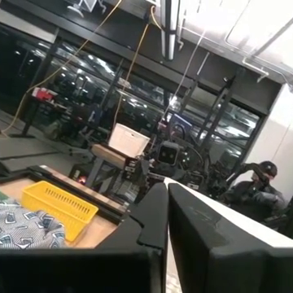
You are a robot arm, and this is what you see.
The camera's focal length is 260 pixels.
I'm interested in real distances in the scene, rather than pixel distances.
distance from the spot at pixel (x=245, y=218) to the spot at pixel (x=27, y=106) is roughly 5.44 meters
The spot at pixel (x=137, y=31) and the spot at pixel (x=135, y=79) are 0.86 meters apart.
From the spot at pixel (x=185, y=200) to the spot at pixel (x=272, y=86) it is 4.88 meters.
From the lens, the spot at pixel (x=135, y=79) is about 4.79 meters away.
